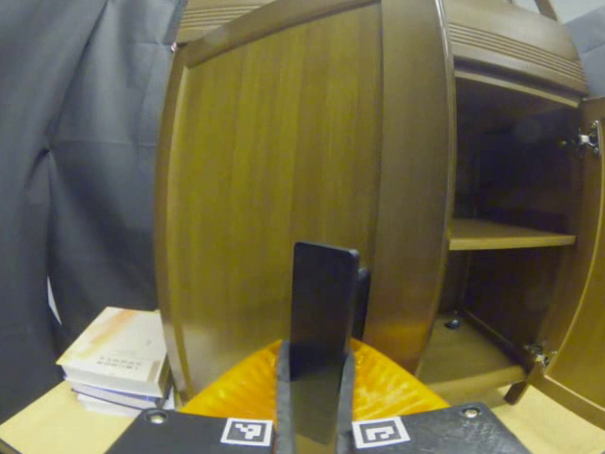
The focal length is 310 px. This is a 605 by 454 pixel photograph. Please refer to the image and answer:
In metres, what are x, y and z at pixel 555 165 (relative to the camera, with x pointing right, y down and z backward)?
(0.420, -0.099, -0.375)

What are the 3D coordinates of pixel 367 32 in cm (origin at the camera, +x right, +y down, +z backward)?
(3.7, -12.5, -14.0)

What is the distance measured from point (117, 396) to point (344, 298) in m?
0.51

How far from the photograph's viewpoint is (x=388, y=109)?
14.0 cm

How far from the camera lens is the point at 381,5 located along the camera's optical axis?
13.0 cm

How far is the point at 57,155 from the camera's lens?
73.7 centimetres

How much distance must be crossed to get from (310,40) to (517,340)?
2.051 ft

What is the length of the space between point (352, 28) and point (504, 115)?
0.47 metres

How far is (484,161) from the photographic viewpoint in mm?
641

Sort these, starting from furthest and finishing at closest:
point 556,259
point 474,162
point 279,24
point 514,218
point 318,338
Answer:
point 474,162 → point 514,218 → point 556,259 → point 279,24 → point 318,338

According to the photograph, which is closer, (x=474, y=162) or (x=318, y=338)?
(x=318, y=338)

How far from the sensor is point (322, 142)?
16.7cm

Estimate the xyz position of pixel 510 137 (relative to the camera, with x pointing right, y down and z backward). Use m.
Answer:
(0.439, -0.201, -0.516)

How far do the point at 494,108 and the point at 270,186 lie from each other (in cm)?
45.6

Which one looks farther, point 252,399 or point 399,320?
point 399,320

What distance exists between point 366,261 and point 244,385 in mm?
92

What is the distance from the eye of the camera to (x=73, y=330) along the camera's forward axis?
0.80 meters

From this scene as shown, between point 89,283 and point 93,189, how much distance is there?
1.140ft

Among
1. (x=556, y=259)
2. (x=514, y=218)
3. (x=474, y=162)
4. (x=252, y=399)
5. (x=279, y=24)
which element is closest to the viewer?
(x=252, y=399)

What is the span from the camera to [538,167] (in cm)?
42.7

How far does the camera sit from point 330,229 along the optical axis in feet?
0.55

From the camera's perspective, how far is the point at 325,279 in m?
0.13

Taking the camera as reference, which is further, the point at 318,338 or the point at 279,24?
the point at 279,24
